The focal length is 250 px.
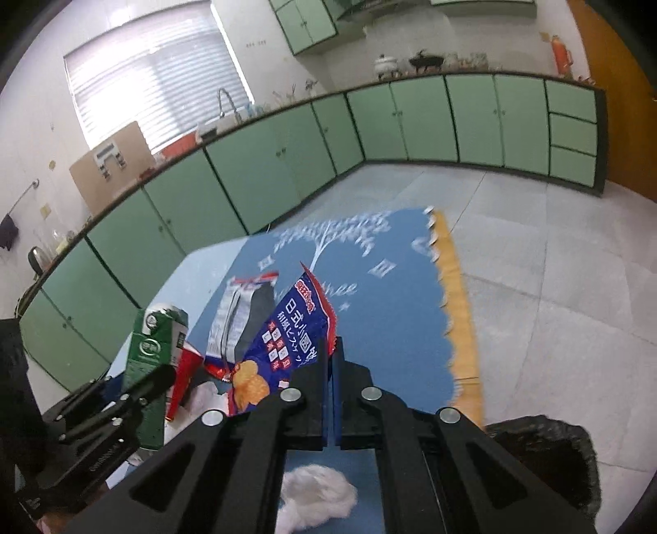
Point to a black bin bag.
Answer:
[546,452]

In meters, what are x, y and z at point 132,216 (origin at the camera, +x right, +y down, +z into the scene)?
(-1.095, -0.357, 1.063)

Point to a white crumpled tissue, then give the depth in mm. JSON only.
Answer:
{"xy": [316, 497], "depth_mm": 116}

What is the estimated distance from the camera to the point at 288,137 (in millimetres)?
1602

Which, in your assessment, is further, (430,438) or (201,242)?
(201,242)

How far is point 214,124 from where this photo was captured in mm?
1305

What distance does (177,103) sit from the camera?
53.83 inches

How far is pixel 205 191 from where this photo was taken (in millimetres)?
1344

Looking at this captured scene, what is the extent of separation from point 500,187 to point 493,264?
2.655 ft

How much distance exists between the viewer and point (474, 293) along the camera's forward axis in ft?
2.688

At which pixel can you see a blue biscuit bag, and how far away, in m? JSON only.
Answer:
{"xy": [283, 341], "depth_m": 0.167}

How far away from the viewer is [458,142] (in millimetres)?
1509

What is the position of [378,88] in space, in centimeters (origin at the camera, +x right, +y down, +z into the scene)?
(40.9, -155.9, 159.0)

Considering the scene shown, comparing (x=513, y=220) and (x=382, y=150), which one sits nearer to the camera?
(x=513, y=220)

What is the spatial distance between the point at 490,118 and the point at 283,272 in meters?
1.805

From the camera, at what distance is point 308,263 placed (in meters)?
0.352

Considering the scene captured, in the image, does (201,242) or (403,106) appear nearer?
(201,242)

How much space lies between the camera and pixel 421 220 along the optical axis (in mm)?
343

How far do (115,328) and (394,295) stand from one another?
5.425 feet

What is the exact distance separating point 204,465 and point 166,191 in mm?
1544
